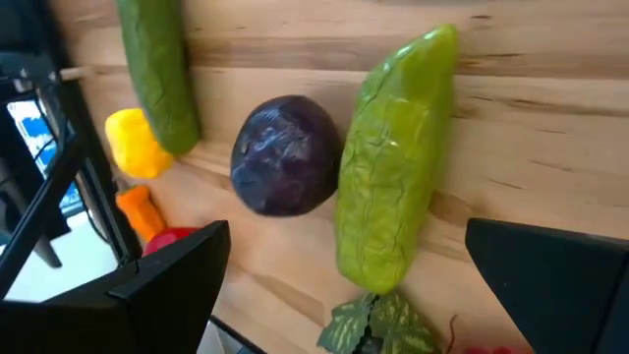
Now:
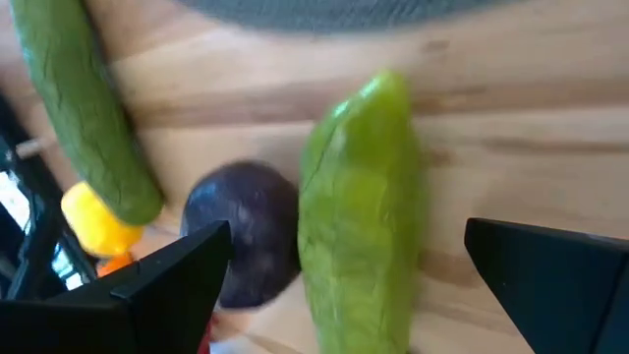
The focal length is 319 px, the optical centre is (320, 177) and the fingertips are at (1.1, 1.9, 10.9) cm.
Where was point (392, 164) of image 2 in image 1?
[436, 100]
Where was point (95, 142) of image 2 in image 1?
[159, 66]
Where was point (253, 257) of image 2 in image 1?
[300, 169]
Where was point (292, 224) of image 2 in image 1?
[334, 151]
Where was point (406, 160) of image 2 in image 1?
[445, 101]
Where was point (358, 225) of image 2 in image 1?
[399, 144]
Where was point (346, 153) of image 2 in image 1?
[400, 86]
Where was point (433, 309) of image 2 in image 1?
[434, 249]
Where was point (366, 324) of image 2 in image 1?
[384, 234]
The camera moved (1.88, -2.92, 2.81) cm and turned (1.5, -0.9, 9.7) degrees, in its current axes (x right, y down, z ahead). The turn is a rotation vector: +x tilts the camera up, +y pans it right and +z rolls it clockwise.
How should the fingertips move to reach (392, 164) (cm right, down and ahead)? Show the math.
In image 1: (436, 100)
Lens distortion: small
With the camera's turn undone = (436, 100) rotated by (-1.5, 0.9, -9.7) degrees = (427, 90)
Disparity in y = 90 - 164 = -74 px
Pixels from centre = 90 - 177 = -87 px
Depth = (focal length × move down - pixels from centre × move ahead) / disparity = (319 × (-2.92) - (-87) × 2.81) / (-74) = (-931.48 - (-244.47)) / (-74) = -687.01 / (-74) = 9.3 cm
Right of the camera = (x - centre x) × depth / focal length = (392 - 320) × 9.3 / 319 = 2.1 cm
Down from the camera = (y - centre y) × depth / focal length = (164 - 177) × 9.3 / 319 = -0.4 cm
From the fingertips = (right, down, depth) - fingertips = (2.1, -0.4, 9.3) - (1.1, 1.9, 10.9) = (1.0, -2.3, -1.6) cm
Between the fingers? no
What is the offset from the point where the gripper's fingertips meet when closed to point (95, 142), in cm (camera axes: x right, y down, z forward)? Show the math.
In image 1: (159, 66)
Lens distortion: small
With the camera's turn undone = (159, 66) rotated by (-1.5, 0.9, -9.7) degrees = (151, 104)
Disparity in x = 151 - 95 = 56 px
Pixels from centre = 151 - 320 = -169 px
Depth = (focal length × move right - pixels from centre × move ahead) / disparity = (319 × 1.88 - (-169) × 2.81) / 56 = (599.72 - (-474.89)) / 56 = 1074.61 / 56 = 19.2 cm
Right of the camera ≈ -13.7 cm
Down from the camera ≈ -2.2 cm
From the fingertips = (right, down, depth) - fingertips = (-13.7, -2.2, 19.2) - (1.1, 1.9, 10.9) = (-14.8, -4.1, 8.3) cm
Between the fingers? no
